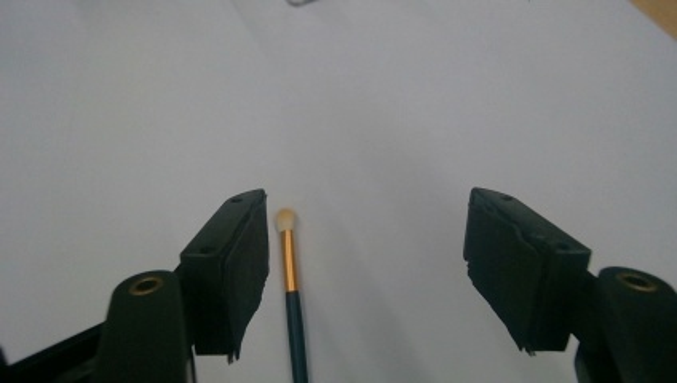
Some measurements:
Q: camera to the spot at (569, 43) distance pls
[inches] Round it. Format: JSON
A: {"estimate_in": 11}
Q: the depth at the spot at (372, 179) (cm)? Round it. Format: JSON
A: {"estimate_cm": 22}
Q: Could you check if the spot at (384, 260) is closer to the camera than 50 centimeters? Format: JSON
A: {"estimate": true}
